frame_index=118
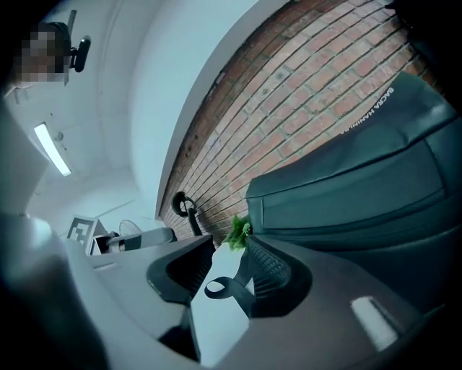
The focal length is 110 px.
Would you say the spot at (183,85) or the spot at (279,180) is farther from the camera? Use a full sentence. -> Between the spot at (183,85) and the spot at (279,180), the object deeper in the scene is the spot at (183,85).
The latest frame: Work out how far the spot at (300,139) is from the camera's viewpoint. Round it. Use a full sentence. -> The range from the camera to the spot at (300,139) is 34 centimetres.
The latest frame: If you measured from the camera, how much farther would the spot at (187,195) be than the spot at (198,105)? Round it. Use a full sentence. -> The spot at (187,195) is farther from the camera than the spot at (198,105) by 48 centimetres.
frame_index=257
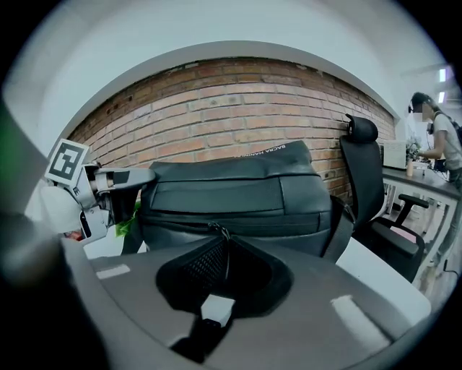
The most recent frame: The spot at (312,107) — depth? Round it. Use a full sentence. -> The range from the camera to the spot at (312,107) is 43 centimetres.
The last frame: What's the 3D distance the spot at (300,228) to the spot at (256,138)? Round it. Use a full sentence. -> Measured in 3D, the distance from the spot at (300,228) to the spot at (256,138) is 44 centimetres.
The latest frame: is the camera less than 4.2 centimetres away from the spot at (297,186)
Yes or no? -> No.
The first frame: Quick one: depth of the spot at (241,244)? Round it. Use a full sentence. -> The spot at (241,244) sits 36 centimetres from the camera.
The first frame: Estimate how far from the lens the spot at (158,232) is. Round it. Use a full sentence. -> The spot at (158,232) lies at roughly 14 centimetres from the camera.
